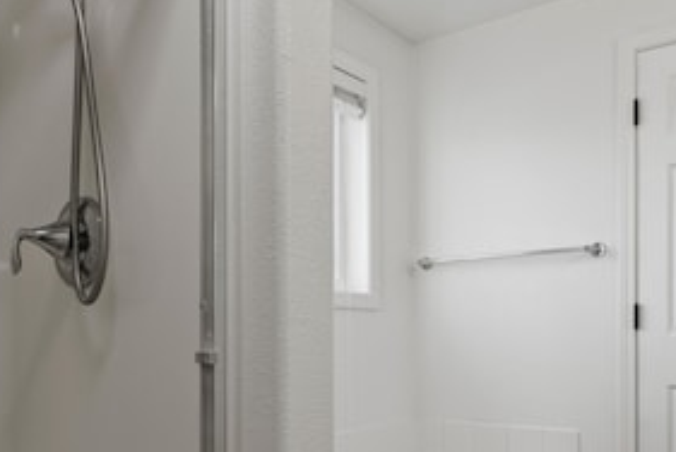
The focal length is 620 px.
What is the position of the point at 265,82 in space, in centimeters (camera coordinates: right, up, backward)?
(-9, 20, -98)

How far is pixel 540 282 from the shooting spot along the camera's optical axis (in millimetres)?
2346

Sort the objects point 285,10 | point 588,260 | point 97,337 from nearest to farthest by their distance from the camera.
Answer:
point 285,10 < point 97,337 < point 588,260

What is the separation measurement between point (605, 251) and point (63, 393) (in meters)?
1.75

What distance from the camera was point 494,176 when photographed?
8.36ft

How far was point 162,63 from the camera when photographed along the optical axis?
3.82 feet

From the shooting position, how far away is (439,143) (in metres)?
2.77

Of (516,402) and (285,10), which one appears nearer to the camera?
(285,10)

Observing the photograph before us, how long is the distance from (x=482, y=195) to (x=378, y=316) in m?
0.66

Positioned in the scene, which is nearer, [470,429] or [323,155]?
[323,155]

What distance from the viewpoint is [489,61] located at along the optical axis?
2647mm

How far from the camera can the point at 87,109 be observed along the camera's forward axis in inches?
52.2

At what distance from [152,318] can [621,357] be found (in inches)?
65.1

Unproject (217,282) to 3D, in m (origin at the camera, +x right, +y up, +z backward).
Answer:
(-0.16, -0.09, -0.96)

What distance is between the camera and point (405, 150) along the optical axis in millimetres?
2812

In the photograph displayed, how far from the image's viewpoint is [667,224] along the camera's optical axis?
80.0 inches

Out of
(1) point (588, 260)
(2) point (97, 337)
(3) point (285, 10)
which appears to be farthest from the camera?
(1) point (588, 260)

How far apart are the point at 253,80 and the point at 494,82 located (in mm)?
1848

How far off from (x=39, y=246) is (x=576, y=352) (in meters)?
1.73

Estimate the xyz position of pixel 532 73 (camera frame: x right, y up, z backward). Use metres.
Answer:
(0.80, 0.61, -2.50)

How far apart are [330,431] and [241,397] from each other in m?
0.15

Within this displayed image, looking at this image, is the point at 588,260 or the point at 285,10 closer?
the point at 285,10

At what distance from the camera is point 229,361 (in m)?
0.94
